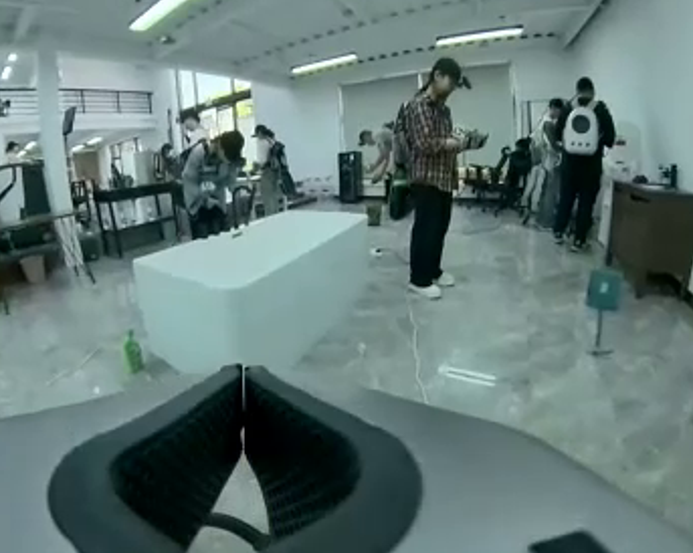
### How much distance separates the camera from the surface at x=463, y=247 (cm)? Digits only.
340.7

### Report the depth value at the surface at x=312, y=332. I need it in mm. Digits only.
1696

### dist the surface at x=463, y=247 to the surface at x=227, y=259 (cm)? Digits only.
273.4

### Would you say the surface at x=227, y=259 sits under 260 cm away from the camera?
yes

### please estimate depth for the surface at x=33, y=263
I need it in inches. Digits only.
83.3

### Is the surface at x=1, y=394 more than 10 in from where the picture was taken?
yes

